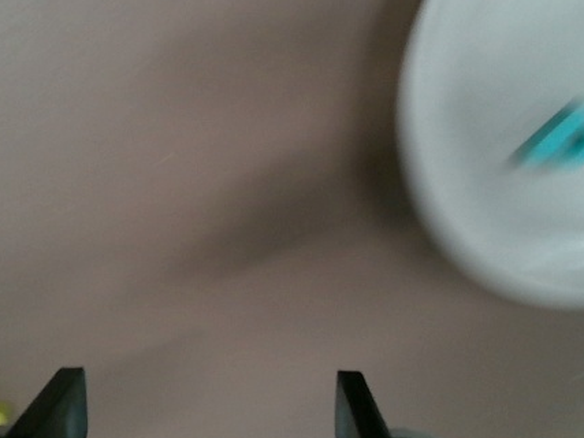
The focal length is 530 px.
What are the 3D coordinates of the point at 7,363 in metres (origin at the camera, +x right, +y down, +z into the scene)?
(-0.140, 0.071, 0.252)

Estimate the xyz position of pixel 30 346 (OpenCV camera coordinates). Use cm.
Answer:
(-12.8, 6.3, 25.1)

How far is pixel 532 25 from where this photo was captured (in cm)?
22.4

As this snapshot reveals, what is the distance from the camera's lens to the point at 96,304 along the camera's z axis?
0.25 metres

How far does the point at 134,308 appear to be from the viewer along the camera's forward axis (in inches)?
9.91

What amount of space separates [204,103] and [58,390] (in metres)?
0.13

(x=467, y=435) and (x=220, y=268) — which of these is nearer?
(x=220, y=268)

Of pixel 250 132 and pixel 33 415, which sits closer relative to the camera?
pixel 33 415

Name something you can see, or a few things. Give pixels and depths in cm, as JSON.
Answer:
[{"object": "beige plate", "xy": [520, 19], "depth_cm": 22.2}]

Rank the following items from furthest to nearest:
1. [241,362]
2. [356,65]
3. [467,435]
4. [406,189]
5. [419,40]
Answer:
[467,435]
[241,362]
[406,189]
[356,65]
[419,40]

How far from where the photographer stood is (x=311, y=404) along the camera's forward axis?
0.29 m

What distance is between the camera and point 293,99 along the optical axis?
227 mm

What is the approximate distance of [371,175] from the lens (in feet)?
0.80

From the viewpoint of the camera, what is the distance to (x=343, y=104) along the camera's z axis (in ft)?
0.76

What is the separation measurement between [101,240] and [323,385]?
137mm

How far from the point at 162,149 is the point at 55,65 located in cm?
5.6

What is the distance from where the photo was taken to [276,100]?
226mm

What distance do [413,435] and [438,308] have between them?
8.1 centimetres
